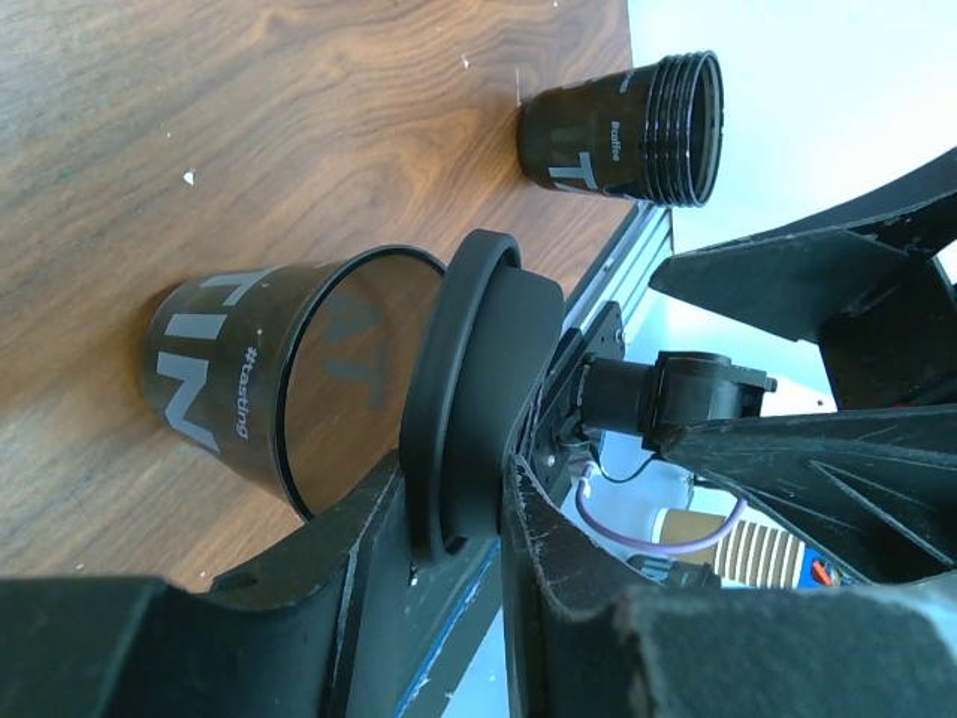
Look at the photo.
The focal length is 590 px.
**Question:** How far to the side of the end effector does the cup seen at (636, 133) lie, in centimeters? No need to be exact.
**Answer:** 10 to the right

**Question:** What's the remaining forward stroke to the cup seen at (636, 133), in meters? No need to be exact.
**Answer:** 0.24

